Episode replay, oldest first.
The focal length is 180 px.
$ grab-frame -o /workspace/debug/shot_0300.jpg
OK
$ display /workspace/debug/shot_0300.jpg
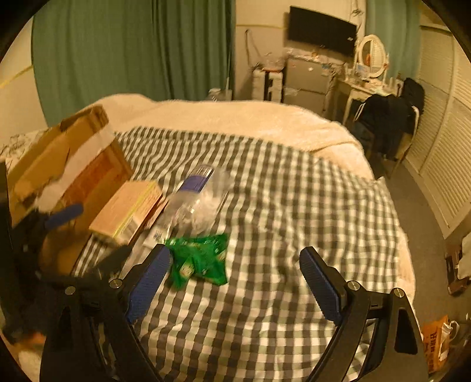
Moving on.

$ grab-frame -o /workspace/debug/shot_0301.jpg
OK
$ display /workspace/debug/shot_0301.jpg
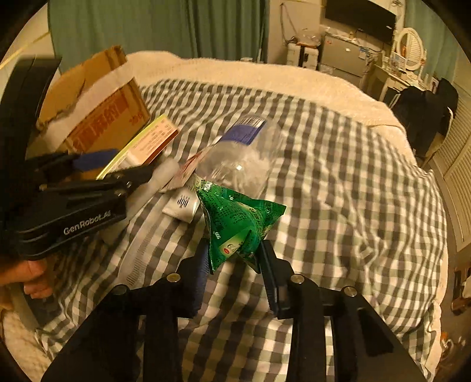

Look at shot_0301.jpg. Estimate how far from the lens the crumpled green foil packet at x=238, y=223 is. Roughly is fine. 4 inches
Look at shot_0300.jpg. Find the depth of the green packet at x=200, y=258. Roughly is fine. 7 inches
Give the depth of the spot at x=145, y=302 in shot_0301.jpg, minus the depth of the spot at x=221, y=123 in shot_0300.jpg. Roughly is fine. -14 inches
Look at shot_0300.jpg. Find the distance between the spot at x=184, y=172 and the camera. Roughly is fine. 12 inches
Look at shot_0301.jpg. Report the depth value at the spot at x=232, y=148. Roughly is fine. 6 inches
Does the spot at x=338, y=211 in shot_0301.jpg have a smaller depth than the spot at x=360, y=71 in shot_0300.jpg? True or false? True
